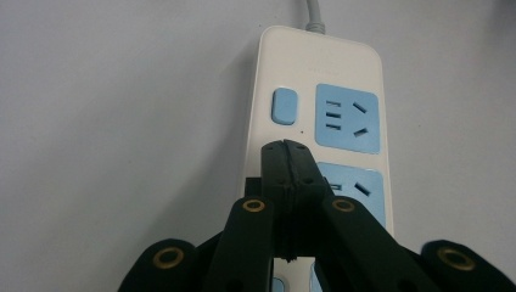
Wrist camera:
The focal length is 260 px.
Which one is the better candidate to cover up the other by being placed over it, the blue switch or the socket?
The socket.
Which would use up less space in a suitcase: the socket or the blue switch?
The blue switch.
